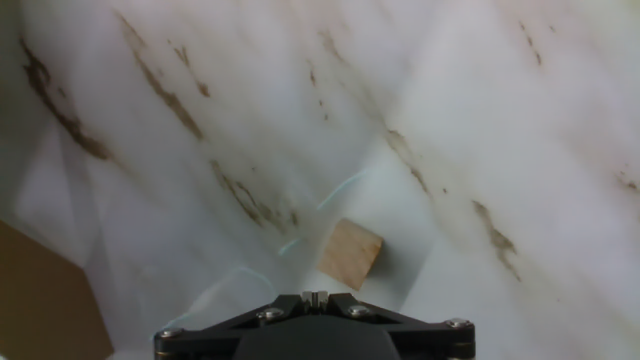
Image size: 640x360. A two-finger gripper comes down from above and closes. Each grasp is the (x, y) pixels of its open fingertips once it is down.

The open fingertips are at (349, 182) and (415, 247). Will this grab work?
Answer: No

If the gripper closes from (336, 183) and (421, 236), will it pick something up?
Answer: No

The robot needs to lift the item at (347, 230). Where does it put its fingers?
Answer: [[315, 231], [388, 266]]

